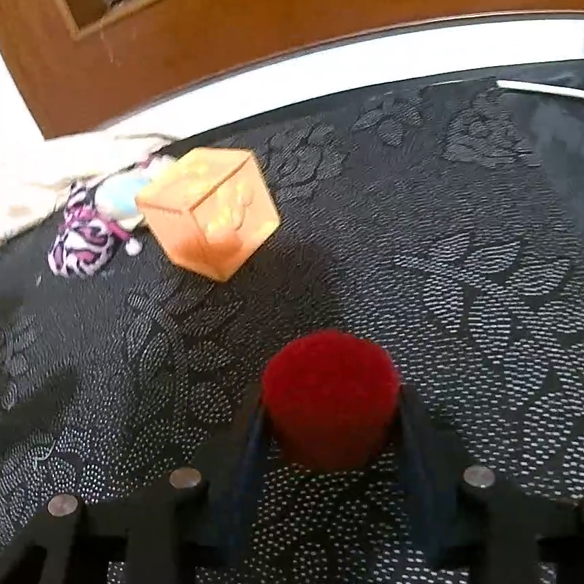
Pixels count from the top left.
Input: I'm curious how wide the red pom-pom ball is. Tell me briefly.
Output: The red pom-pom ball: about 3.7 cm.
